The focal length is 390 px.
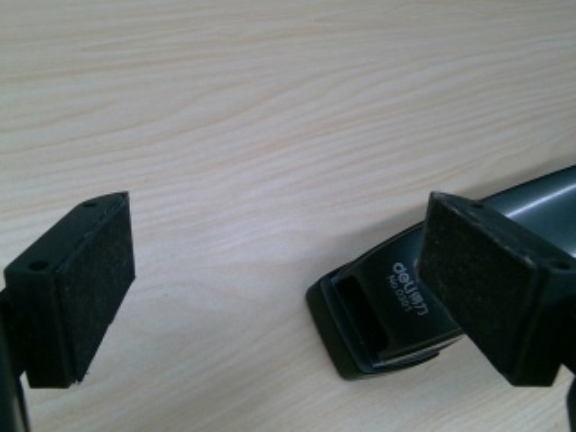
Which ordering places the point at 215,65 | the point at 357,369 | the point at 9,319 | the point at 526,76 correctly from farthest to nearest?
1. the point at 526,76
2. the point at 215,65
3. the point at 357,369
4. the point at 9,319

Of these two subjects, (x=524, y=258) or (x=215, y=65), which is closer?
(x=524, y=258)

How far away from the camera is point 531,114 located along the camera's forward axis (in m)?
0.32

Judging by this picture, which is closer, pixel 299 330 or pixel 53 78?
pixel 299 330

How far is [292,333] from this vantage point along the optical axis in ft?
0.58

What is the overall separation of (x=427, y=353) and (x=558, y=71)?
330mm

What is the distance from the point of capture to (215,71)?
0.25 metres

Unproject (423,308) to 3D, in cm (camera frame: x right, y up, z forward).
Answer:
(5.1, -3.5, 15.4)

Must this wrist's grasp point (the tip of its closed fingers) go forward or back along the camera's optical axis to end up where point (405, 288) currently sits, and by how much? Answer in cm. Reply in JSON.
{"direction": "forward", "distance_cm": 4.4}

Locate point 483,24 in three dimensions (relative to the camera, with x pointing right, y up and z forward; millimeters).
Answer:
(182, 181, 383)

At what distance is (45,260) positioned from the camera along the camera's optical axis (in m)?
0.07

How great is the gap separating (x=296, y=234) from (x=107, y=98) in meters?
0.13

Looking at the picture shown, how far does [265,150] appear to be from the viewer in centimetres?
22.9

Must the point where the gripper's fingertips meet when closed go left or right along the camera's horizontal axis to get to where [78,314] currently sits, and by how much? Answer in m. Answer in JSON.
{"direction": "left", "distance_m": 0.040}

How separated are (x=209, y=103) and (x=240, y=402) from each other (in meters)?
0.17

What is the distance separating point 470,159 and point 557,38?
235 millimetres

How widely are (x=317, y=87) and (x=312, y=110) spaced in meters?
0.02

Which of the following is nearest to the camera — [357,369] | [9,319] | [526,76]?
[9,319]

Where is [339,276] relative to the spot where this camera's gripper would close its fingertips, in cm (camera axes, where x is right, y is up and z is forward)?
(2.3, -2.5, 6.7)

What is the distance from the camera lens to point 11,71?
0.21 metres

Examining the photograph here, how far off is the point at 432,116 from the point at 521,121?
3.11 inches

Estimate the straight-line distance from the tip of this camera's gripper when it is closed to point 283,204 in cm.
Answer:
10.1

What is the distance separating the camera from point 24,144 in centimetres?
18.8

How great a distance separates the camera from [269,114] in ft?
0.81

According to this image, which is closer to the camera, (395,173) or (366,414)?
(366,414)

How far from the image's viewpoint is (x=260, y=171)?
0.722 ft

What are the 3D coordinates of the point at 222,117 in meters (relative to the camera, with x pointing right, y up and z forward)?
(-0.040, 0.059, 0.233)
